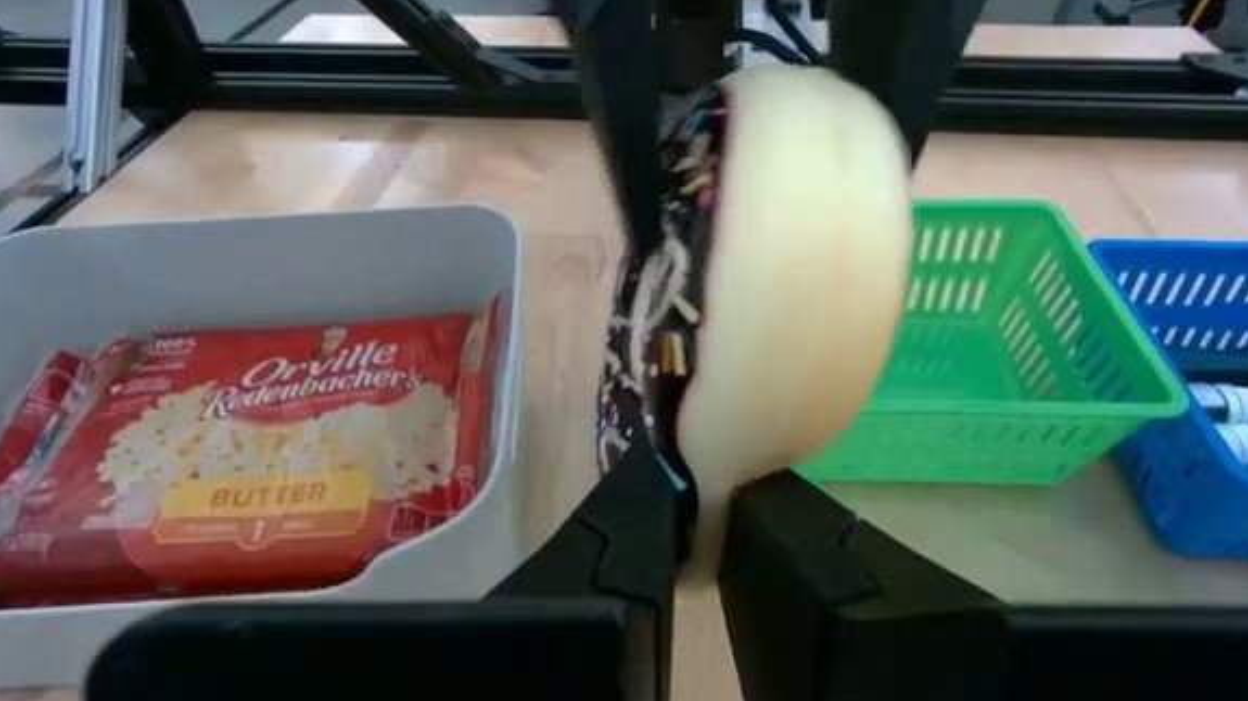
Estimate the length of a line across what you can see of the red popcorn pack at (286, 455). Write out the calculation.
Physical size: about 14.0 cm
Edge pixels: (41, 478), (486, 437)
Apparent size = sqrt((486 - 41)^2 + (478 - 437)^2) = 447 px
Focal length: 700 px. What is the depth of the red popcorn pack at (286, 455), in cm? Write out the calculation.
Depth = focal length * physical size / apparent size = 700 * 14.0 / 447 = 21.9 cm
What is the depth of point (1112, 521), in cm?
24.1
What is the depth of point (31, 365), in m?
0.26
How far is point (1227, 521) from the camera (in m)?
0.21
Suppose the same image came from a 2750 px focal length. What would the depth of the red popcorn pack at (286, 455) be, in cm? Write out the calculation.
Depth = focal length * physical size / apparent size = 2750 * 14.0 / 447 = 86.1 cm
